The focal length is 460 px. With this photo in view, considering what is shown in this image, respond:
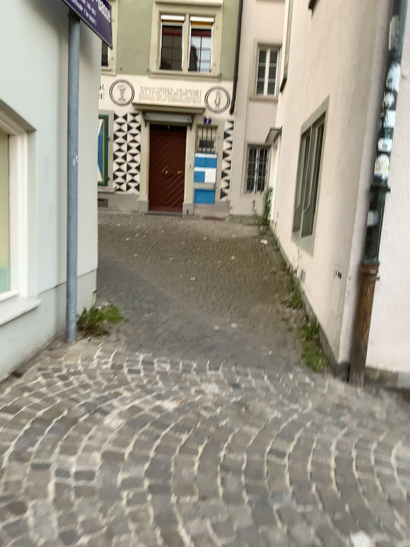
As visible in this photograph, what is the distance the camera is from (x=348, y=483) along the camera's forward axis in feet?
7.34

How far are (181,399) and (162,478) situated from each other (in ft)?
2.55

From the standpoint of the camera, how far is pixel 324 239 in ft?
13.9

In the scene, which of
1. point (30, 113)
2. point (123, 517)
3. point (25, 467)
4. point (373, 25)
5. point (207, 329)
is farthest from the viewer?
point (207, 329)

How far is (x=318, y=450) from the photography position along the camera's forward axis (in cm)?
248

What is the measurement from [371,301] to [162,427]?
5.95 ft

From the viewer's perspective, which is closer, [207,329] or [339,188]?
[339,188]

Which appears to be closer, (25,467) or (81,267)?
(25,467)

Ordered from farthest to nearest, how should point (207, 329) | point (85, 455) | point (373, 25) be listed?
1. point (207, 329)
2. point (373, 25)
3. point (85, 455)

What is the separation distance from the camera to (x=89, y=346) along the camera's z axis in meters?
3.53

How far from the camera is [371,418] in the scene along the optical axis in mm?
2938

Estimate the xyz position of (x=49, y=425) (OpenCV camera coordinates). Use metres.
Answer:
(-0.83, 0.81, 2.41)

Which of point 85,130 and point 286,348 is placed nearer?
point 85,130

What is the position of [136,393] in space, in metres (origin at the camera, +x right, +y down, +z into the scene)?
(-0.44, 0.77, 2.88)

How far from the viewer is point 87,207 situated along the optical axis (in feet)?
13.1

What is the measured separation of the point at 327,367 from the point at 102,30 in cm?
313

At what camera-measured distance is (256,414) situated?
9.19 feet

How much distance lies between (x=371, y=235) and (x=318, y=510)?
1943 mm

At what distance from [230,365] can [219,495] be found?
4.99 ft

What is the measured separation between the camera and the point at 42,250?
325 cm

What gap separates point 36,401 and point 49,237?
122 cm

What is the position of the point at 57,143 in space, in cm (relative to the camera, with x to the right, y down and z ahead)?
(-106, -92, 326)

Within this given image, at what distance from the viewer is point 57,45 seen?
3.11 m
